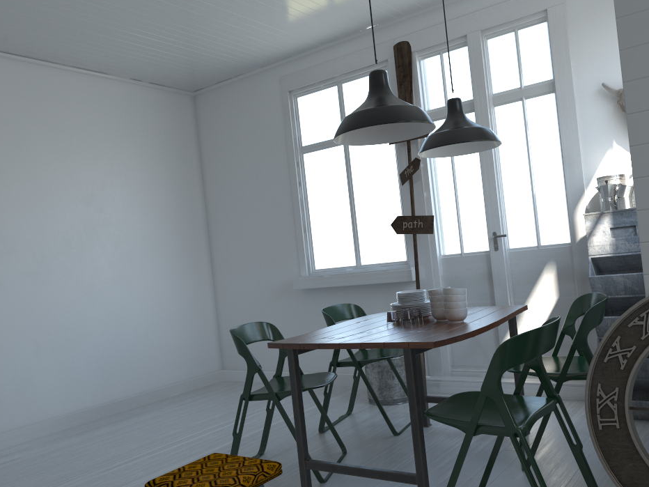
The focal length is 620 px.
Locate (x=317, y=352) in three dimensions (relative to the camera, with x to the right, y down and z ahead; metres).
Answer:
(-0.07, 1.23, 6.90)

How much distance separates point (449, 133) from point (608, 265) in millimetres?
1549

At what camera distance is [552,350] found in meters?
5.45

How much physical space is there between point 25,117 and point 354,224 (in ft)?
11.3

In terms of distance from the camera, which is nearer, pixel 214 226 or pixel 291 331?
pixel 291 331

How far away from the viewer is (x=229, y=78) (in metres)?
7.46

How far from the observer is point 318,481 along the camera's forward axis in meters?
3.81

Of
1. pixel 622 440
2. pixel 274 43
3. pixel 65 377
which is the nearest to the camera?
pixel 622 440

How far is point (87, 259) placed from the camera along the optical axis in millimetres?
6400

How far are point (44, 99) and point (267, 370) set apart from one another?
3.82 m

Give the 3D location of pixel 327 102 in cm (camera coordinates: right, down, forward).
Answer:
(3, -153, 676)

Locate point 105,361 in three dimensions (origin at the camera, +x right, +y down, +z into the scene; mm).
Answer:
(-2307, 1247, 6444)

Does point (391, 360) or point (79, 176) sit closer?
point (391, 360)

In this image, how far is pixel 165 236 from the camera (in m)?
7.27

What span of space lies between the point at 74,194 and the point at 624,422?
5481 millimetres

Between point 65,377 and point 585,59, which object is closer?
point 585,59

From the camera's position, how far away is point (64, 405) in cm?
602

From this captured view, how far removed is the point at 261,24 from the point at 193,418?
3.82 metres

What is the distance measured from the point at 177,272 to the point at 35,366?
2005 mm

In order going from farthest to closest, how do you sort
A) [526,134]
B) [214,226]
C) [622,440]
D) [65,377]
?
1. [214,226]
2. [65,377]
3. [526,134]
4. [622,440]

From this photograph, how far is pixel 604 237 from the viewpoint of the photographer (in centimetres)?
453

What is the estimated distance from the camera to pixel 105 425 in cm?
597

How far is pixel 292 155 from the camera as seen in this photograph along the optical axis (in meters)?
6.98
